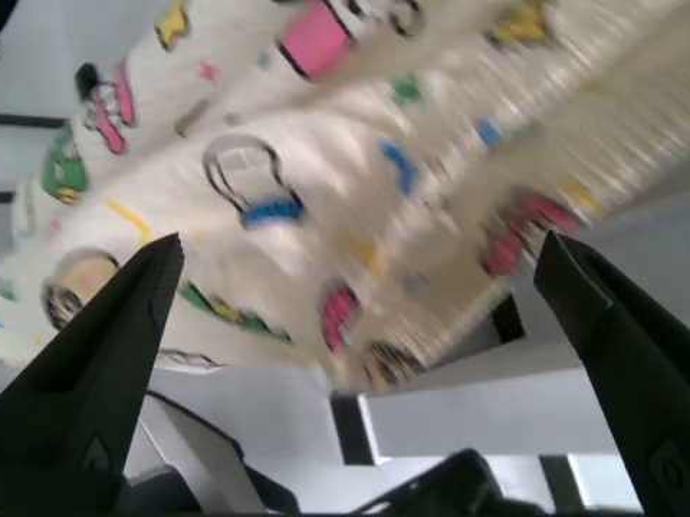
Prompt: Give the 3D distance separating pixel [634, 264] and pixel [342, 441].
[A] 32 inches
[B] 66 inches
Response: A

Prompt: Say which is more distant from the camera: pixel [367, 451] or pixel [634, 264].
[A] pixel [367, 451]
[B] pixel [634, 264]
Response: B

Prompt: How much distance lies between pixel [367, 451] and pixel [334, 460], point to point?
[A] 1 inch
[B] 3 inches
Response: B

Prompt: For pixel [650, 230] and pixel [91, 50], whose distance to the camera is larger?
[A] pixel [650, 230]
[B] pixel [91, 50]
Response: A

Prompt: Determine whether pixel [358, 484] is located at a distance greater than 90 inches from the camera.
[A] No
[B] Yes
Response: A

Prompt: How far does pixel [334, 460] lie from the point of view of this shot?
[A] 67 inches
[B] 40 inches
Response: B

Prompt: What's the z-distance of pixel [342, 441] from the camera?
[A] 11 inches
[B] 21 inches
[C] 6 inches
[D] 40 inches
Response: D

